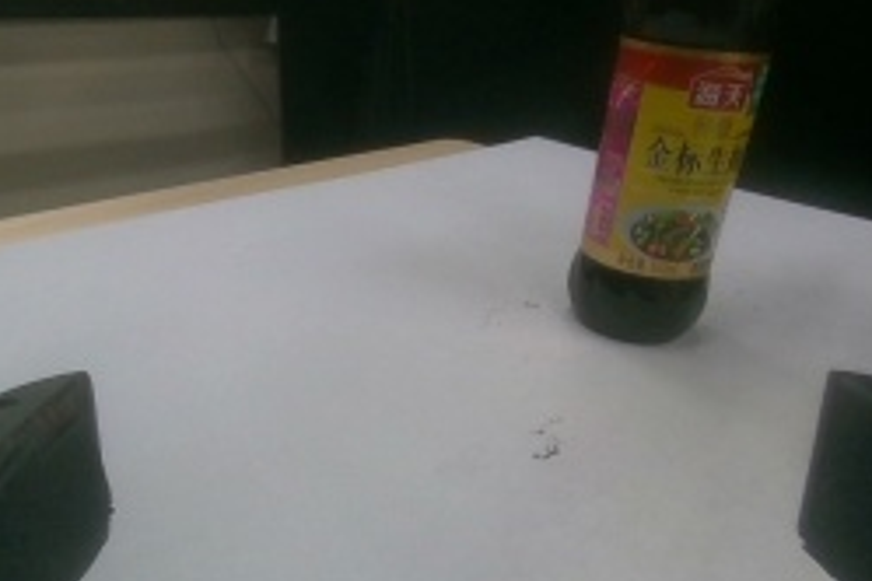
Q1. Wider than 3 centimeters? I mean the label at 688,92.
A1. yes

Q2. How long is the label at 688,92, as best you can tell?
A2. approx. 9.4 centimeters

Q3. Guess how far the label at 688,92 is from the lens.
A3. approx. 30.5 centimeters

